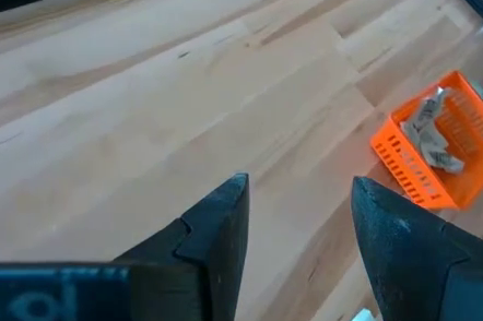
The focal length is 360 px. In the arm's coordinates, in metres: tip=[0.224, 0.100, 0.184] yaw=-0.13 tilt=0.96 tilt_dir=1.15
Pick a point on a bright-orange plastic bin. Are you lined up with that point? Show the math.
Bright-orange plastic bin: at (469, 125)
Spot straight below the gripper: (188, 284)
Offset right in the image ≈ 0.309 m
Offset up in the image ≈ 0.194 m
Image right, in the arm's axes = (cos(yaw), sin(yaw)) = (cos(-0.13), sin(-0.13)) = (0.992, -0.130)
Image up, in the arm's axes = (-sin(yaw), cos(yaw)) = (0.130, 0.992)
Move = offset right × image right + offset up × image up = 0.309 × (0.992, -0.130) + 0.194 × (0.130, 0.992) = (0.332, 0.152) m
Goal = tip + move = (0.224, 0.100) + (0.332, 0.152) = (0.556, 0.252) m
Length of the move = √(0.332² + 0.152²) = 0.365 m
Lined up (within 0.02 m)? 0.365 ≥ 0.02, so no
